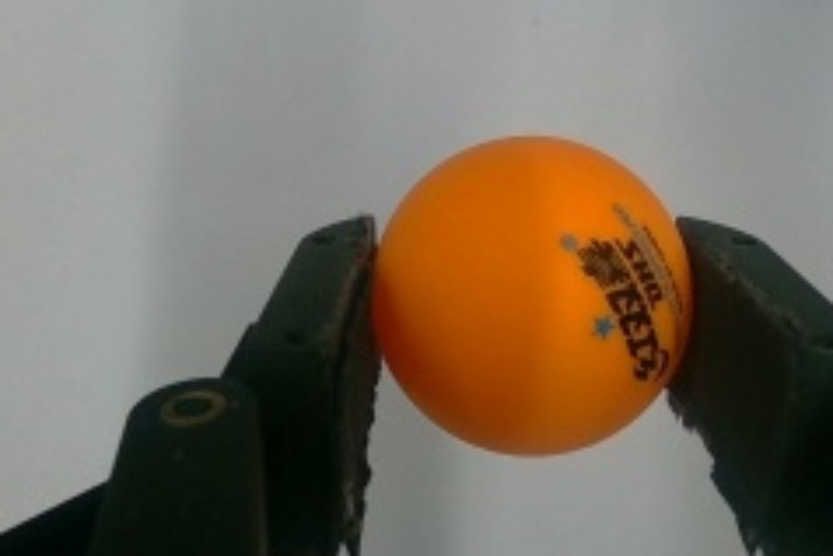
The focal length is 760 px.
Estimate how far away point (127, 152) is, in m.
0.272
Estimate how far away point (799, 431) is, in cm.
6.4
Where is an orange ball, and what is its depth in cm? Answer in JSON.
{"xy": [533, 267], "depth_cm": 7.3}
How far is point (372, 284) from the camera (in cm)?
8.5
